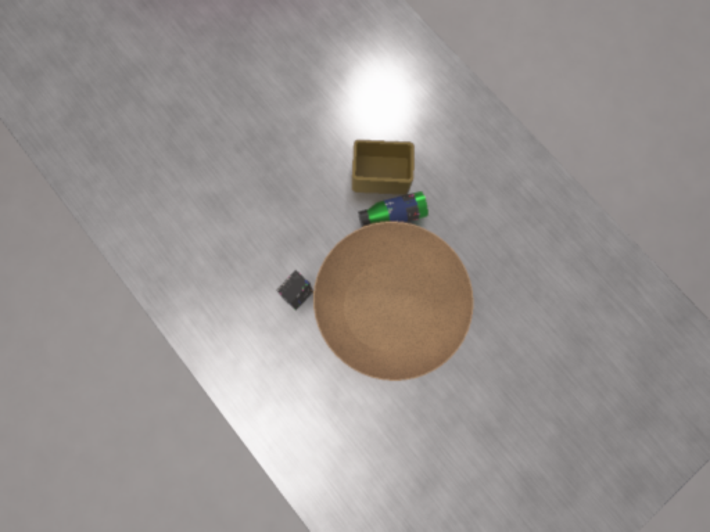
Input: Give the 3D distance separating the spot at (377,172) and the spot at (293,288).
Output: About 26 cm
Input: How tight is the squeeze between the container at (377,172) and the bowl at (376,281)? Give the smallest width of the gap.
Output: About 8 cm
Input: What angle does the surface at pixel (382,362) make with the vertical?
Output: About 41 deg
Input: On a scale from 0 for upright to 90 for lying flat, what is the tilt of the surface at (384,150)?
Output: About 2 deg
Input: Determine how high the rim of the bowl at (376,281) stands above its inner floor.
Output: About 8 cm
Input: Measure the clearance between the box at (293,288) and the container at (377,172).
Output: About 17 cm
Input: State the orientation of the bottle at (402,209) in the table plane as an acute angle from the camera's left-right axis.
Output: About 15 deg
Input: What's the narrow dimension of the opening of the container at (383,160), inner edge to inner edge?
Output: About 6 cm
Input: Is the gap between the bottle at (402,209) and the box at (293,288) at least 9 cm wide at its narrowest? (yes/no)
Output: Yes
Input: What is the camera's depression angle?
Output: About 78 deg
